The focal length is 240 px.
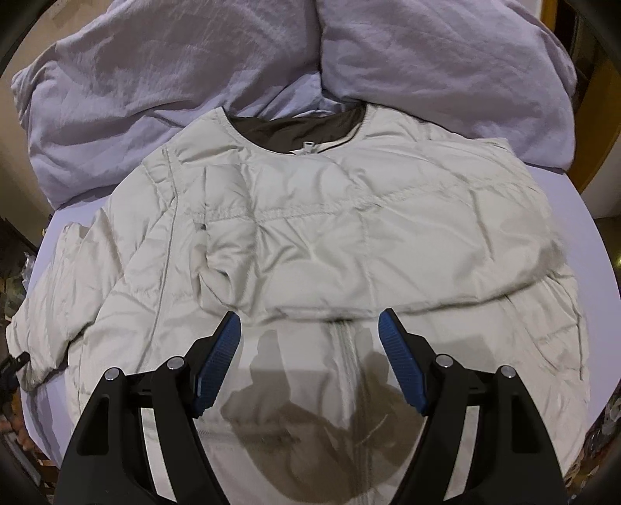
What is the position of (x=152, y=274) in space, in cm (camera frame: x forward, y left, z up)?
(21.0, 16.5, -2.1)

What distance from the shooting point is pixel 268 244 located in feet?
0.60

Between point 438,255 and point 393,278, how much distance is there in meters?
0.03

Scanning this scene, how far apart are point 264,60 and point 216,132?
0.11 m

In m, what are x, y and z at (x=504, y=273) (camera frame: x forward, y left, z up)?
(0.120, -0.127, -0.013)

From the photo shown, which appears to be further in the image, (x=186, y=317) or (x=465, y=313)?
(x=186, y=317)

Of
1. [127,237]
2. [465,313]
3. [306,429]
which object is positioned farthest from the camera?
[127,237]

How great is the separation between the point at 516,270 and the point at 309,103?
292mm

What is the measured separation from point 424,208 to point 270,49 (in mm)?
255

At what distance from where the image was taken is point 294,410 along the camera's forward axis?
0.407 feet

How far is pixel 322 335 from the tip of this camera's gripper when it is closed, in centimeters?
3.5

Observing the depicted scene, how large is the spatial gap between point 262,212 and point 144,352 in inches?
6.24

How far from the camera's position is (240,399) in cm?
13.0

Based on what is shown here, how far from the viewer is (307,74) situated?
26.0 centimetres

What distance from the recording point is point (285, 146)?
246 millimetres

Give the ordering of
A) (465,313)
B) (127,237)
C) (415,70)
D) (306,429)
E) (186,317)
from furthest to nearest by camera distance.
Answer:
1. (127,237)
2. (415,70)
3. (186,317)
4. (465,313)
5. (306,429)

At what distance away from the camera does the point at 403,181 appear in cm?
17.6

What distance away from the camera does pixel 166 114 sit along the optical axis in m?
0.29

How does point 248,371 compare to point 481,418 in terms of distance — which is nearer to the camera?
point 481,418

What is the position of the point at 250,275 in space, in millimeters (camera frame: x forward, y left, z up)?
(176, 45, -16)

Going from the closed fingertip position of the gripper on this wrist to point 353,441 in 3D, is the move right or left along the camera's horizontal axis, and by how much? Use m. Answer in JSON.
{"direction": "right", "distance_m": 0.023}

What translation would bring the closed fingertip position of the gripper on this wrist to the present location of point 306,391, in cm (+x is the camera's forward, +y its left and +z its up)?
(0.3, 0.4, -4.9)

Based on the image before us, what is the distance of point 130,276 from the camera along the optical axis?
0.21 metres

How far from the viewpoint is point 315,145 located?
248 mm

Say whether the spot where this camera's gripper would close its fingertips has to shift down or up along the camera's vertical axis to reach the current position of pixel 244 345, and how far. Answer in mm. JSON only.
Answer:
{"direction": "down", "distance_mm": 27}

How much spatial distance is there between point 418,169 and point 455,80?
0.17 meters

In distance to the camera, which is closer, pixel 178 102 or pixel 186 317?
pixel 186 317
